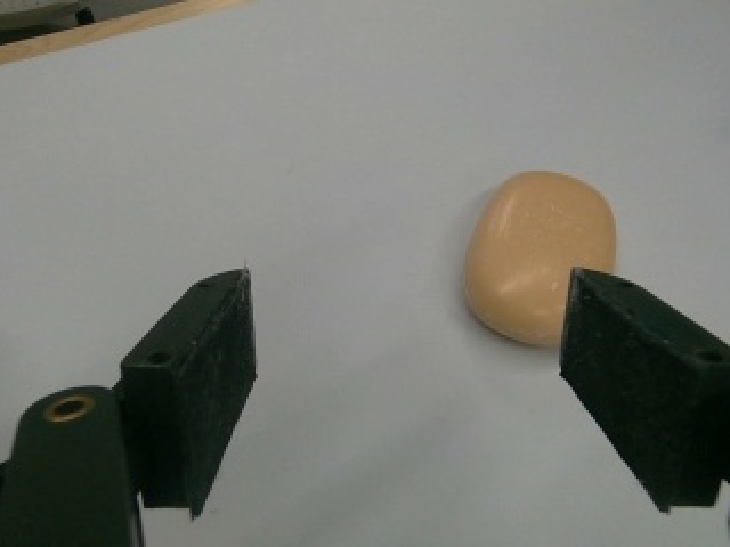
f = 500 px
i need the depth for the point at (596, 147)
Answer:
27.6 centimetres.
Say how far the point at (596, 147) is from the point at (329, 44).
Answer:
19.1 centimetres.
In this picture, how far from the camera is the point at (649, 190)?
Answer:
25.4 centimetres.
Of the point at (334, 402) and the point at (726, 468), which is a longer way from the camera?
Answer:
The point at (334, 402).
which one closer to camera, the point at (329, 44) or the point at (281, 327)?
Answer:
The point at (281, 327).
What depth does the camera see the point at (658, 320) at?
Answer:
7.8 centimetres.
